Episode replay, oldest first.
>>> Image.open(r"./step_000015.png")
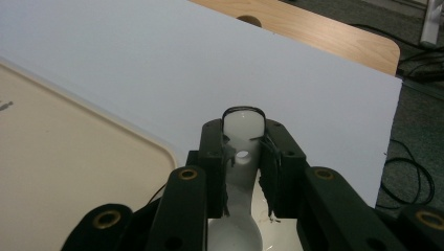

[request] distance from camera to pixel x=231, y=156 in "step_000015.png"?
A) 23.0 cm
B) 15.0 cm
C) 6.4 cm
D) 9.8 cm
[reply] D
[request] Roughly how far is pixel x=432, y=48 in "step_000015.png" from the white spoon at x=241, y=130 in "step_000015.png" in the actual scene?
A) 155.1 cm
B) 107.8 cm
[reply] A
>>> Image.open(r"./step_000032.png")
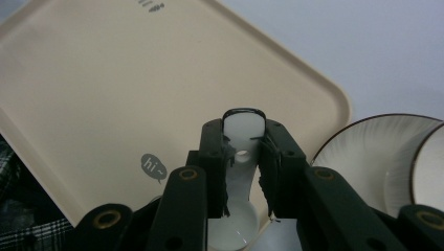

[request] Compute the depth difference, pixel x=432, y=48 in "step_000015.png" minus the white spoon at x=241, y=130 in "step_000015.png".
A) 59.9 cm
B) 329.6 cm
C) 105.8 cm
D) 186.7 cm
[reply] C
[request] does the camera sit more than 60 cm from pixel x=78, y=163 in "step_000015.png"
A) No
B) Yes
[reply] A
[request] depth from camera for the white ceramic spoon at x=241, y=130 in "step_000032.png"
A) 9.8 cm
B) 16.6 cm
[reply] A
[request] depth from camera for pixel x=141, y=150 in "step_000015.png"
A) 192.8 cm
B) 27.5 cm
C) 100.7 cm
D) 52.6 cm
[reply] B
